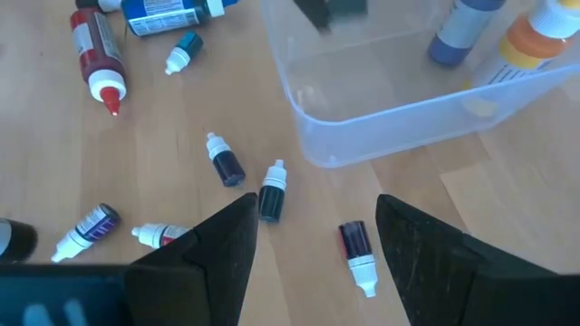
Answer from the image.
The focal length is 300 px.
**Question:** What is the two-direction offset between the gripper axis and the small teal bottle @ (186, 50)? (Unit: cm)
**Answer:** left: 10.9, up: 5.8

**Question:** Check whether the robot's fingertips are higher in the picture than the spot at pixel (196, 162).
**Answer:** no

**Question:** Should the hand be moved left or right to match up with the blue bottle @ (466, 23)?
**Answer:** right

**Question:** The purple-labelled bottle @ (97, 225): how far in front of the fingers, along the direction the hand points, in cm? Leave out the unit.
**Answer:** 8.5

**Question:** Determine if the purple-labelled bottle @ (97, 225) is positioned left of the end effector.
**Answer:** yes

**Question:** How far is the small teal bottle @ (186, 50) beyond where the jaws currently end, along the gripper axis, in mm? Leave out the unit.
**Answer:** 202

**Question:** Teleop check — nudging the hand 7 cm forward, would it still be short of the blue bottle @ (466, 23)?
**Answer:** yes

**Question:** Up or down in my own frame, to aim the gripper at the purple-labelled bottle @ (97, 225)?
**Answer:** down

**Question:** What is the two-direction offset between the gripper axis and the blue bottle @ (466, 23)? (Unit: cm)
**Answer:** right: 13.1, up: 7.9

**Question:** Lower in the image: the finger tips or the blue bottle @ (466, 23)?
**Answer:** the finger tips

